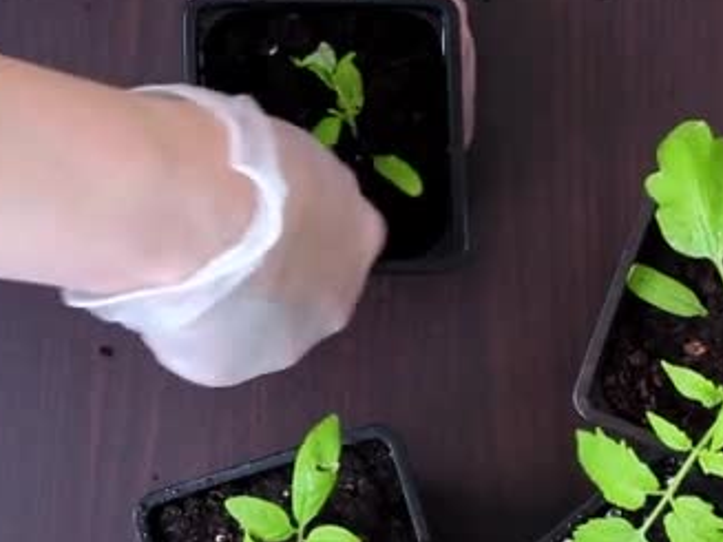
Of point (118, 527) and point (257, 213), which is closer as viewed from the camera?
point (257, 213)

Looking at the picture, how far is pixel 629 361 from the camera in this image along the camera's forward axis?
23.4 inches

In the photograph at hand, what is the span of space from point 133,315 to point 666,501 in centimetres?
23

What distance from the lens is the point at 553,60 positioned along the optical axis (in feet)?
2.21

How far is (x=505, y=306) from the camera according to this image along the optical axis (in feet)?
2.14

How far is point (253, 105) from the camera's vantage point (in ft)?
1.80

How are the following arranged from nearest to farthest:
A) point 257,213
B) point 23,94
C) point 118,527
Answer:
point 23,94
point 257,213
point 118,527

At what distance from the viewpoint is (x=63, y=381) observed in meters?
0.66

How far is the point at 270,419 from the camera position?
2.13 ft

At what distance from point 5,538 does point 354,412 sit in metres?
0.19

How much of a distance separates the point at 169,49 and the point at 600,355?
28 cm

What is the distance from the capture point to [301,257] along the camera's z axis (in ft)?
1.79

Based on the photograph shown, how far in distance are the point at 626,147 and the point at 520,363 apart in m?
0.13

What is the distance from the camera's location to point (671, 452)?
0.58 metres

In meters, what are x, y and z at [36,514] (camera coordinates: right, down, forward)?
(-0.16, 0.12, 0.65)

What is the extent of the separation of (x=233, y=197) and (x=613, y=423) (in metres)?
0.21

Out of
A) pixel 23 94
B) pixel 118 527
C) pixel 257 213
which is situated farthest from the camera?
pixel 118 527

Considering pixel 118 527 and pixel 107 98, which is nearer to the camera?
pixel 107 98

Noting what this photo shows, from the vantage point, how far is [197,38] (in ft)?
2.02

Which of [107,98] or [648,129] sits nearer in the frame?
[107,98]

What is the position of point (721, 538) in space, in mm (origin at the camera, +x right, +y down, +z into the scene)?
(145, 107, 512)

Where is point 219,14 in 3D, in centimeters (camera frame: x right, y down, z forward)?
(-7, -12, 62)

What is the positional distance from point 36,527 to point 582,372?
0.28m
